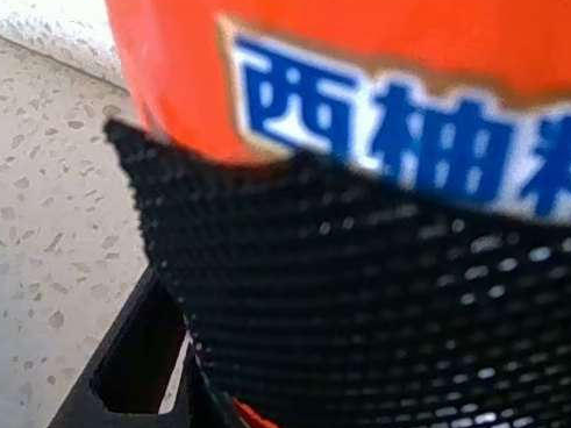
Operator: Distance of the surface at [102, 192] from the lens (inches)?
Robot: 7.8
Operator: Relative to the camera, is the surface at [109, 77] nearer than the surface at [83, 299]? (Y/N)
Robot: N.
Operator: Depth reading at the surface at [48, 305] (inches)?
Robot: 6.8
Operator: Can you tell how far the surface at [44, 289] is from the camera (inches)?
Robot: 7.0
